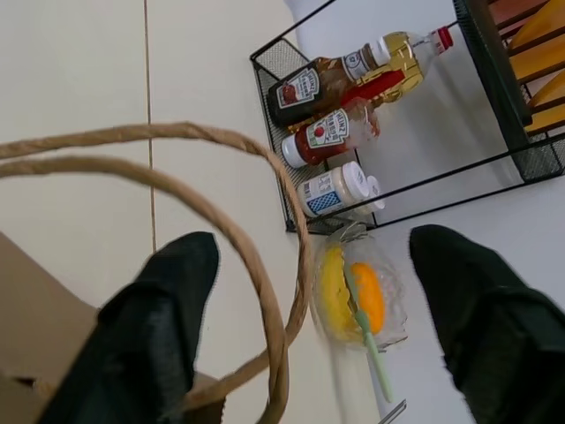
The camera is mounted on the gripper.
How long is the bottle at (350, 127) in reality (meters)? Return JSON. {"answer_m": 0.146}
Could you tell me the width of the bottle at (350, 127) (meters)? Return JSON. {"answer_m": 0.059}
